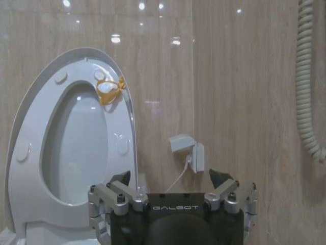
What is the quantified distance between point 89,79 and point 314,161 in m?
0.611

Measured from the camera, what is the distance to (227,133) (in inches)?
20.38

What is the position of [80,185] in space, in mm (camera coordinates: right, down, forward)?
(-285, 149, 546)

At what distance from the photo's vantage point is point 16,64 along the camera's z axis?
0.765m

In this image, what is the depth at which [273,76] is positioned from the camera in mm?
329

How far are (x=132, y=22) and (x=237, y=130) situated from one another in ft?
2.277

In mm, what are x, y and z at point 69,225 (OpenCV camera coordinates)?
(-285, 223, 486)

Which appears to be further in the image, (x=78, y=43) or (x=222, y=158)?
(x=78, y=43)

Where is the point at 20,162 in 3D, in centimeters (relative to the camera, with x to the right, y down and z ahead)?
(-42.7, 8.0, 47.9)

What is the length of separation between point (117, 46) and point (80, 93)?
0.350 metres

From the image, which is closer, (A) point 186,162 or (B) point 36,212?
(B) point 36,212

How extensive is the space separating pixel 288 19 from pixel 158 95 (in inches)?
24.74

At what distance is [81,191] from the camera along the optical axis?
0.543 metres

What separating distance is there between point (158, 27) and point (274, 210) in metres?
0.806

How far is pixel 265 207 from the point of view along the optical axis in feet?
1.157

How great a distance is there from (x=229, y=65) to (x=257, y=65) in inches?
5.01

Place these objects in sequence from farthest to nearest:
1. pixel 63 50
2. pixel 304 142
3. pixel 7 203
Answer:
pixel 63 50 → pixel 7 203 → pixel 304 142

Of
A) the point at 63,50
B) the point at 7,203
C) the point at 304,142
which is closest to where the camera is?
the point at 304,142

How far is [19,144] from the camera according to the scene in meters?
0.494

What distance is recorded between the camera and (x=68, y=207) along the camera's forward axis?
0.486 metres

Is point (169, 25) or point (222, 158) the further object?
point (169, 25)

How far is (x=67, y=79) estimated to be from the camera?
0.572 m

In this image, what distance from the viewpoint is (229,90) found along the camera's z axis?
505mm
